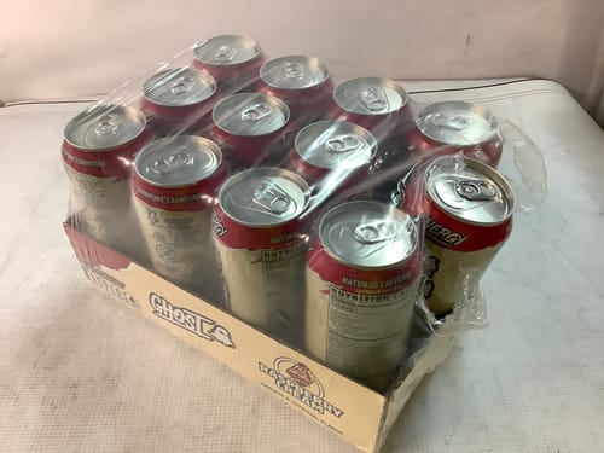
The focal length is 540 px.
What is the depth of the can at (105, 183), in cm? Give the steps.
Opposite edges: (113, 104), (111, 248)
Physical size ≈ 11.2 cm
Size in the image = √((113 − 111)² + (248 − 104)²) = 144 px
Depth = focal length × physical size / size in the image = 540 × 11.2 / 144 = 42.0 cm
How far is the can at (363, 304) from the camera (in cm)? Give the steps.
Opposite edges: (378, 201), (349, 377)
Physical size ≈ 11.5 cm
Size in the image = √((378 − 349)² + (377 − 201)²) = 178 px
Depth = focal length × physical size / size in the image = 540 × 11.5 / 178 = 34.9 cm
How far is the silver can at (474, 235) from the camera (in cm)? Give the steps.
Opposite edges: (447, 156), (447, 314)
Physical size ≈ 11.5 cm
Size in the image = 314 − 156 = 158 px
Depth = focal length × physical size / size in the image = 540 × 11.5 / 158 = 39.3 cm
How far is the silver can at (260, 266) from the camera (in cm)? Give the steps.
Opposite edges: (266, 166), (258, 328)
Physical size ≈ 11.2 cm
Size in the image = √((266 − 258)² + (328 − 166)²) = 162 px
Depth = focal length × physical size / size in the image = 540 × 11.2 / 162 = 37.3 cm
